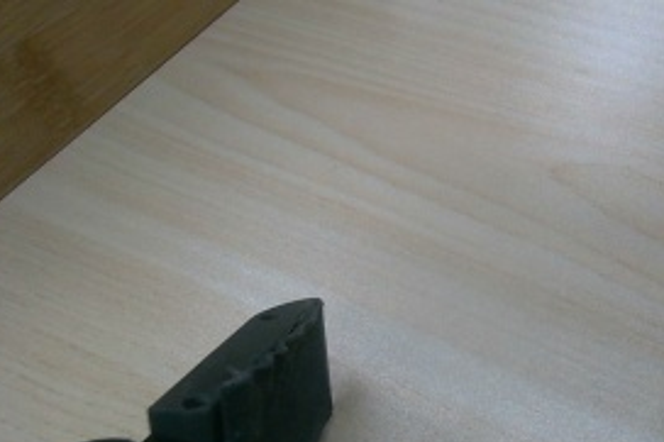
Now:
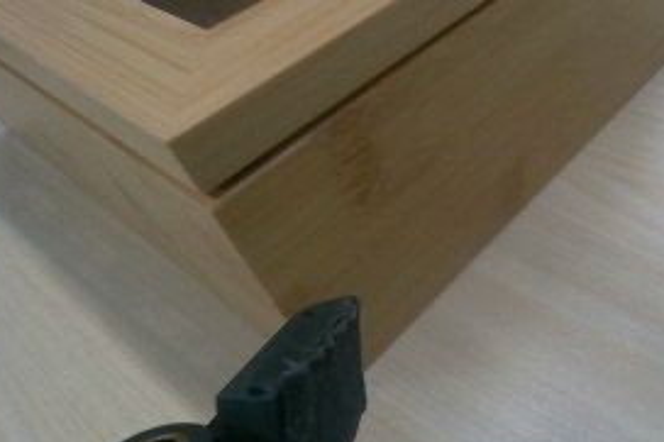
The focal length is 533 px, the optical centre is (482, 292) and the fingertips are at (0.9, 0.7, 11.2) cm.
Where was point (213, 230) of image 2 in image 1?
out of view
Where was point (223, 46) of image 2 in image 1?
out of view
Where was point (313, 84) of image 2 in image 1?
out of view
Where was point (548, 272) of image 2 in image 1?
[110, 198]
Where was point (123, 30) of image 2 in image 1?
out of view
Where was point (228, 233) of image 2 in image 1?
out of view
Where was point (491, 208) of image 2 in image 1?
[6, 119]
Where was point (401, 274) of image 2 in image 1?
out of view
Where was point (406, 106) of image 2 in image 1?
out of view
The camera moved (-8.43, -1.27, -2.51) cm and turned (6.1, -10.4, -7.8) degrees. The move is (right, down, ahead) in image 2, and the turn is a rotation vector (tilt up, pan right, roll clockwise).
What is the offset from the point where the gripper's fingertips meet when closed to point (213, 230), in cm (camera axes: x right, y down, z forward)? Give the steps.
Same point in image 1: out of view, so can't triangulate
Depth by eye ≈ 10.0 cm
Right of the camera = (x − centre x) × depth ÷ focal length = (213 − 482) × 10.0 ÷ 533 = -5.0 cm
Down from the camera = (y − centre y) × depth ÷ focal length = (230 − 292) × 10.0 ÷ 533 = -1.2 cm
Offset = (right, down, depth) − fingertips = (-5.0, -1.2, 10.0) − (0.9, 0.7, 11.2) = (-5.9, -1.9, -1.2) cm
Would the fingertips close on that exact spot? no
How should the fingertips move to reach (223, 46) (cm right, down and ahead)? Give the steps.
Same point in image 1: out of view, so can't triangulate
Depth by eye ≈ 9.4 cm
Right of the camera = (x − centre x) × depth ÷ focal length = (223 − 482) × 9.4 ÷ 533 = -4.6 cm
Down from the camera = (y − centre y) × depth ÷ focal length = (46 − 292) × 9.4 ÷ 533 = -4.3 cm
Offset = (right, down, depth) − fingertips = (-4.6, -4.3, 9.4) − (0.9, 0.7, 11.2) = (-5.5, -5.0, -1.8) cm
Would the fingertips close on that exact spot? no
